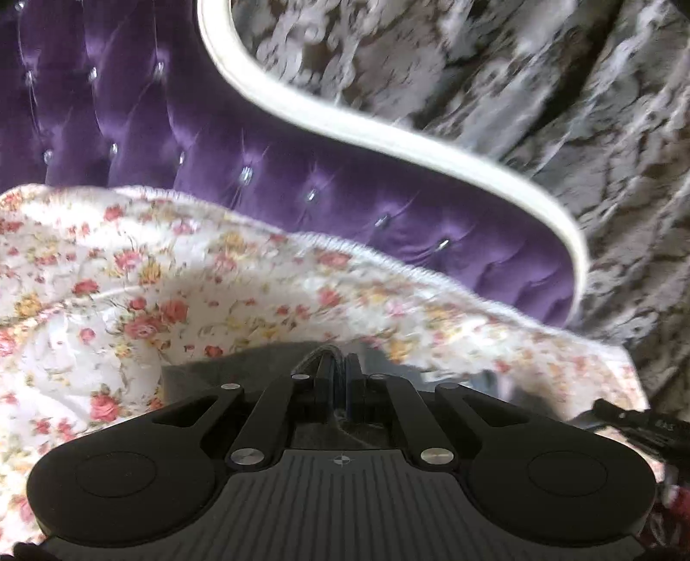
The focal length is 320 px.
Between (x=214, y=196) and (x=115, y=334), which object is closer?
(x=115, y=334)

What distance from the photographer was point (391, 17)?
12.17 inches

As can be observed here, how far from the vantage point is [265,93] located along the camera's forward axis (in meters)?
0.335

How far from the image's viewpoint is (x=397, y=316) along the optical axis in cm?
33.2

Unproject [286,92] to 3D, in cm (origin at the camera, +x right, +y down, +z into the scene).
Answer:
(-6.7, -24.2, 34.2)

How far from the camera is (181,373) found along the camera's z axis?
0.599 feet

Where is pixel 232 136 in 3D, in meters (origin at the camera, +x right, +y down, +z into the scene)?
(-0.130, -0.182, 0.341)

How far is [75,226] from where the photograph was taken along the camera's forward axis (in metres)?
0.234

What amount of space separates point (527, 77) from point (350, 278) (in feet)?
1.200

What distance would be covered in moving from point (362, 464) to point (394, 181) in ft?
1.222

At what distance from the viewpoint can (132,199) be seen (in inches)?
10.89

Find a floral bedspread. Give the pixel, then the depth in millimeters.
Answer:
(130, 276), 231 millimeters

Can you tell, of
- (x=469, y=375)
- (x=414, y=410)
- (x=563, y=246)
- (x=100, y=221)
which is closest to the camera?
(x=414, y=410)

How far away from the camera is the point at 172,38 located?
0.835 feet

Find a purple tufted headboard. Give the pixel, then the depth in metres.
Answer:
(216, 164), 0.352 metres

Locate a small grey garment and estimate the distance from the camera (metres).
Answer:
(242,367), 0.210 metres

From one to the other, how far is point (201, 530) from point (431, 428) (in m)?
0.055

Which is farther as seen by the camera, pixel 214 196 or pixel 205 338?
pixel 214 196

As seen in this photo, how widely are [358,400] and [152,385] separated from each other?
0.501ft

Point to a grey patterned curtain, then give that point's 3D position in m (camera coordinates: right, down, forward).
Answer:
(561, 86), at (0.298, -0.271, 0.292)

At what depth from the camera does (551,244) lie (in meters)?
0.439
